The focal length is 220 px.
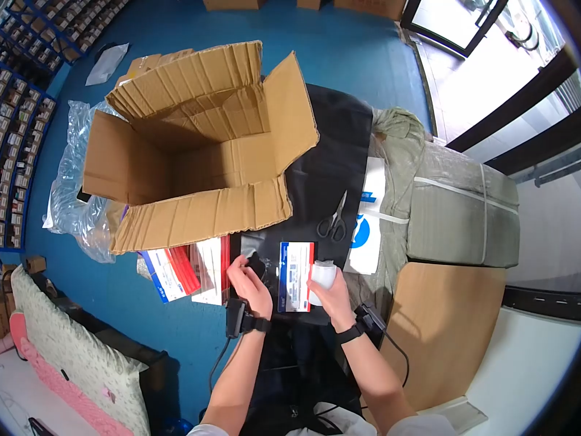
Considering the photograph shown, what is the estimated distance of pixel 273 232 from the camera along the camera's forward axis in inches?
19.12

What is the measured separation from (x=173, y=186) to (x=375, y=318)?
0.503 metres

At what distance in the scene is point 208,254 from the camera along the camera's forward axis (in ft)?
1.402

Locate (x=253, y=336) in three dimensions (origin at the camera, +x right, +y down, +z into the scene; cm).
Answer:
(-6.2, 22.0, 36.8)

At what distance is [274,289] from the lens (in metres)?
0.464

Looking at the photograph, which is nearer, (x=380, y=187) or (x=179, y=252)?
(x=179, y=252)

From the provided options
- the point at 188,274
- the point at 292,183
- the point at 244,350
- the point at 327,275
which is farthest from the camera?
the point at 292,183

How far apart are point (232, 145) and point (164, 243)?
0.323m

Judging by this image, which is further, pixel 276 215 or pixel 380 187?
pixel 380 187

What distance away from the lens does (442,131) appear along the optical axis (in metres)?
1.267

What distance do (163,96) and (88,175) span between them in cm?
18.1

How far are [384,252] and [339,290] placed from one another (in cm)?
16.6

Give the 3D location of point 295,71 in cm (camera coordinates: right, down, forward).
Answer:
(1.1, -19.1, 24.6)

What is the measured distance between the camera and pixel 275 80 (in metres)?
0.281

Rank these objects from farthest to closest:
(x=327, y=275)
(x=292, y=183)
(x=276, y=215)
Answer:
(x=292, y=183)
(x=327, y=275)
(x=276, y=215)

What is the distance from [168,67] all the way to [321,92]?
15.81 inches

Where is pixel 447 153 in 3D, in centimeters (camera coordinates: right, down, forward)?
(48.7, -18.6, 53.9)

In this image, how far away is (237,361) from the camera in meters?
0.347

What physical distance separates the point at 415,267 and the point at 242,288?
0.403 m

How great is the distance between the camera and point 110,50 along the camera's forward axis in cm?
114.5

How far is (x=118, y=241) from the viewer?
0.256 metres

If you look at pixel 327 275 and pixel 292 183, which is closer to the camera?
pixel 327 275

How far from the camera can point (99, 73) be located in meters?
1.175
